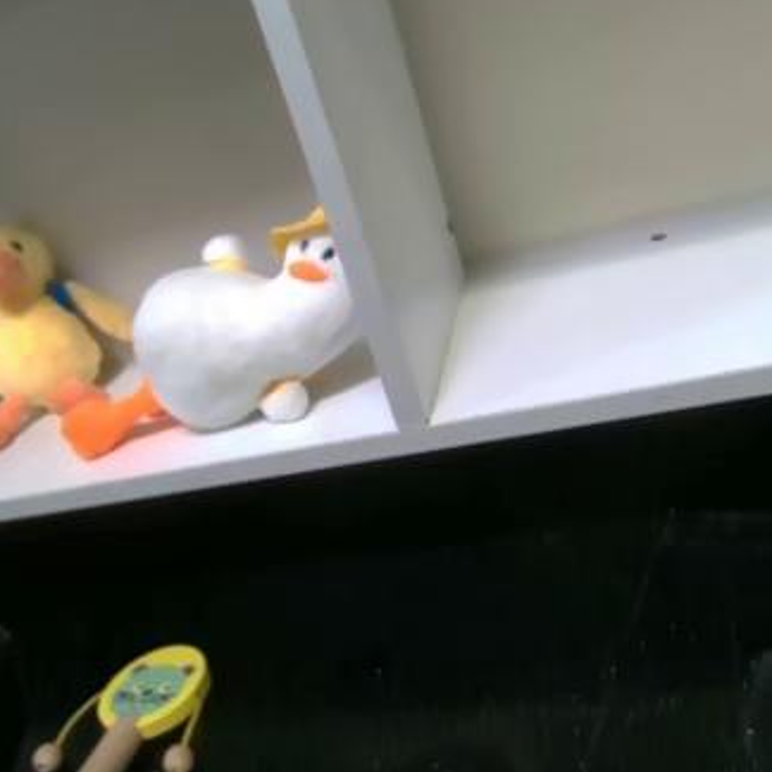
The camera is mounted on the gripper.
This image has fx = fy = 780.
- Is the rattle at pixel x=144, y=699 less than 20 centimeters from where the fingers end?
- No
